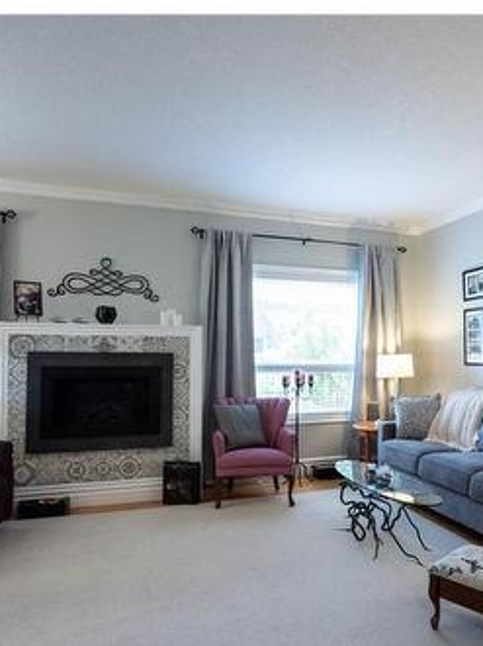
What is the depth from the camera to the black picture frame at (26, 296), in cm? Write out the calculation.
Edges: (27, 280), (27, 318)
True span parallel to the image plane ≈ 33.0 cm
Span in the image = 318 − 280 = 38 px
Focal length ≈ 480 px
Distance = focal length × true span ÷ span in the image = 480 × 33.0 ÷ 38 = 416.8 cm
